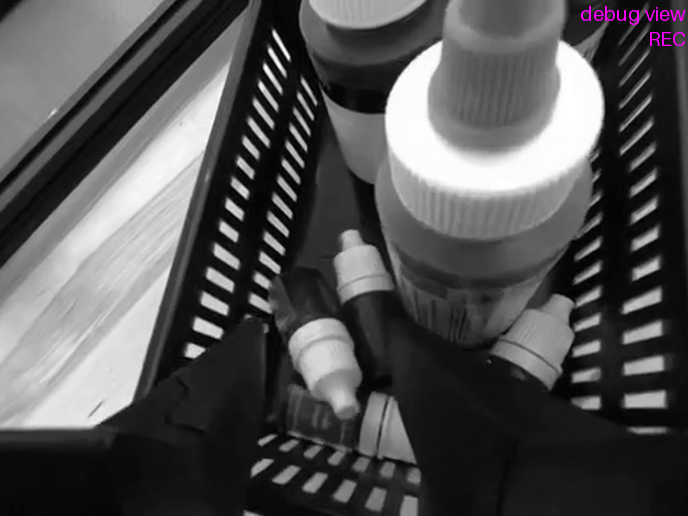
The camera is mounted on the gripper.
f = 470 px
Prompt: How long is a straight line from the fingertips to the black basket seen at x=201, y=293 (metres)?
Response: The fingertips are 0.036 m from the black basket seen at x=201, y=293.

